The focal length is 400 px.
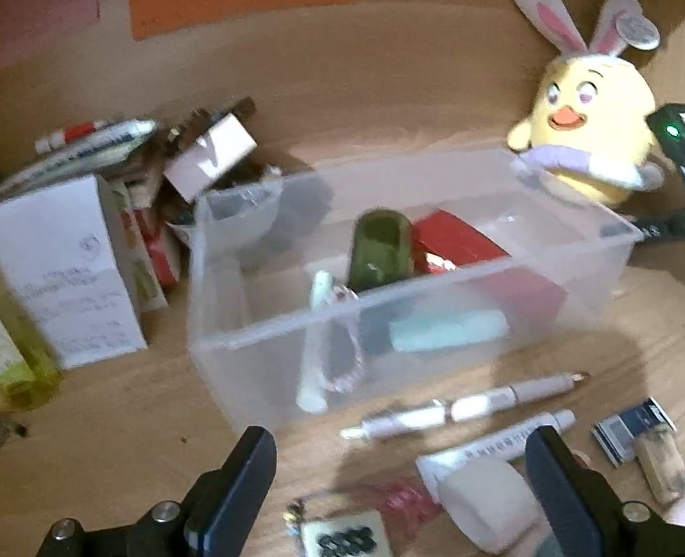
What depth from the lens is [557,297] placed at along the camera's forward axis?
203 mm

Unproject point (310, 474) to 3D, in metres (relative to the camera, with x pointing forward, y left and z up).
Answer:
(0.176, 0.018, -0.094)

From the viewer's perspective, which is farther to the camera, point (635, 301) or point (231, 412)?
point (635, 301)

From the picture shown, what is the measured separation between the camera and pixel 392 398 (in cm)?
20.8

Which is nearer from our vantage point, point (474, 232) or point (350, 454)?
point (350, 454)

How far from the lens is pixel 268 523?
15.6 cm

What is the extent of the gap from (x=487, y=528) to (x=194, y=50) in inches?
15.81

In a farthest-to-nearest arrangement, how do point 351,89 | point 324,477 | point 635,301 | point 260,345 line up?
point 351,89 → point 635,301 → point 324,477 → point 260,345

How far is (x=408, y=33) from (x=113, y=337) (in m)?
0.38

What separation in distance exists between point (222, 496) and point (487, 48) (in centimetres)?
46.6

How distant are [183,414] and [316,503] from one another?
0.330 feet

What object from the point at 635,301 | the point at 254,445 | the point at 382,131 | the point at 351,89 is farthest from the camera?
the point at 382,131

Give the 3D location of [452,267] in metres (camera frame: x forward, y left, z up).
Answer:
(0.268, -0.076, 0.008)

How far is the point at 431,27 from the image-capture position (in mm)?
346

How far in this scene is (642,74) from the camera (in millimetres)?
321

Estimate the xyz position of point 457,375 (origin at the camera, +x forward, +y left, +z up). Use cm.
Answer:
(21.5, -6.6, -5.6)

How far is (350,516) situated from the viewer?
0.14 meters

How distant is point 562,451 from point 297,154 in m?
0.36

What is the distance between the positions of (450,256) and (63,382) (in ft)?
1.02

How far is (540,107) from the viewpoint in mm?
370

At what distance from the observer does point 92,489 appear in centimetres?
17.1

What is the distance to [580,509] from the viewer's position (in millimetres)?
60

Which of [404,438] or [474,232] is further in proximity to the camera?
[474,232]
